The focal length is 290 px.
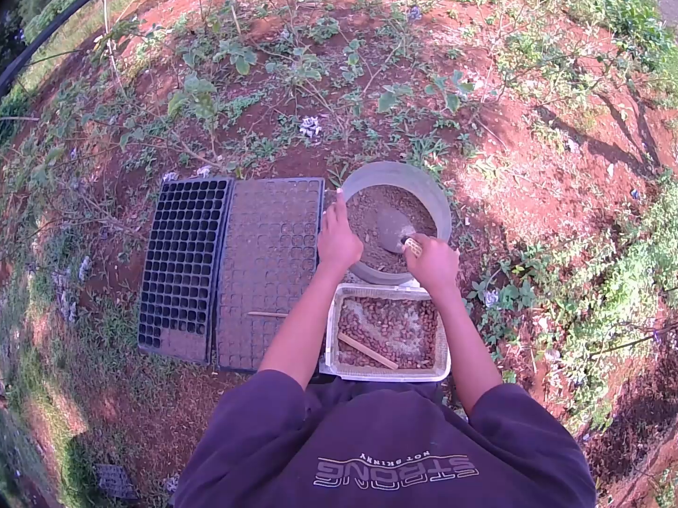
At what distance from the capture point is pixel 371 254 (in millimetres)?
640

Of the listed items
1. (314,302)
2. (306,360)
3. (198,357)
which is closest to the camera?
(306,360)

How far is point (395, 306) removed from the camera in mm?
720

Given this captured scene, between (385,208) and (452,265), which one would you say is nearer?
(452,265)

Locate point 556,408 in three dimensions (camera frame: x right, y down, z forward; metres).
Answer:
(1.177, 0.877, 1.077)

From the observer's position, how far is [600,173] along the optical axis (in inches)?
62.82

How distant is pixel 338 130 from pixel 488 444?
1837mm

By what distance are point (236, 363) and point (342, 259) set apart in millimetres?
409

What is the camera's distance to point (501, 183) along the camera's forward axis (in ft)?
5.237

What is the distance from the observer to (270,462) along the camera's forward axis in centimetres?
20.9

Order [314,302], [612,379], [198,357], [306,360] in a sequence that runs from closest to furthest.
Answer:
[306,360] < [314,302] < [198,357] < [612,379]

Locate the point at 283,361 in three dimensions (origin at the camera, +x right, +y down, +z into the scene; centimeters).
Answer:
(-7.8, 14.5, 36.7)

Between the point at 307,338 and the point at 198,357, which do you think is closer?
the point at 307,338

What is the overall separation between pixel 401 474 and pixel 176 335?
0.710m

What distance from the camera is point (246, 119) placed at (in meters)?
1.848

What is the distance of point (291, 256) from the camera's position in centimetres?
72.7

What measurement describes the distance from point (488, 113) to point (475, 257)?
1.089m

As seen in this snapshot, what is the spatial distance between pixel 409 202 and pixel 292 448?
61.1cm

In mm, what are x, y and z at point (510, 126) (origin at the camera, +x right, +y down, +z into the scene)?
(1176, -912, 1610)

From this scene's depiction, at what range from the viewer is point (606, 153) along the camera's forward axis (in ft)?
5.399

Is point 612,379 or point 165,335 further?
point 612,379

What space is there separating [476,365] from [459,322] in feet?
0.250

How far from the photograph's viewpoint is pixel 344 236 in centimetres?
54.6
